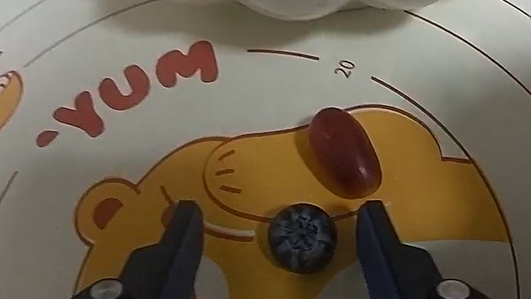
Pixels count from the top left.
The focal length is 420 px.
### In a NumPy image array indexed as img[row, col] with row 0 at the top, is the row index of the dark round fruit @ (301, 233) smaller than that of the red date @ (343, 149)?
No

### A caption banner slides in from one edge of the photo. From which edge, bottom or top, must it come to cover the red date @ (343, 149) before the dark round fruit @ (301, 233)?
Top

